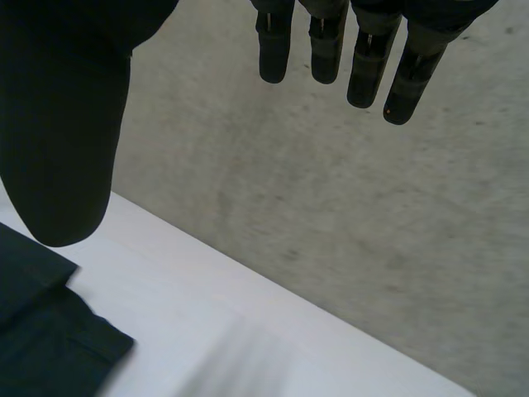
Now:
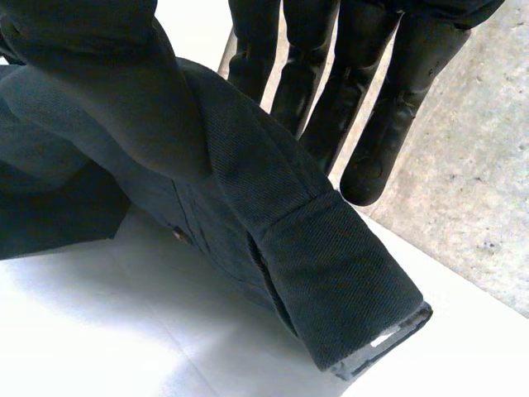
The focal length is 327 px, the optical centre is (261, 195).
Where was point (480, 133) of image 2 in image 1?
[277, 159]
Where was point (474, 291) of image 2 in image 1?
[283, 294]
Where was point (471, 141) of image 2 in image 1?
[271, 165]
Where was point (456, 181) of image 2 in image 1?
[263, 200]
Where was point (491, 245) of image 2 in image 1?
[293, 252]
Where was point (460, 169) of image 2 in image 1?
[265, 190]
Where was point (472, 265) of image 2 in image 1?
[282, 271]
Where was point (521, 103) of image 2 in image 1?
[301, 135]
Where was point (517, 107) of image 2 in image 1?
[300, 137]
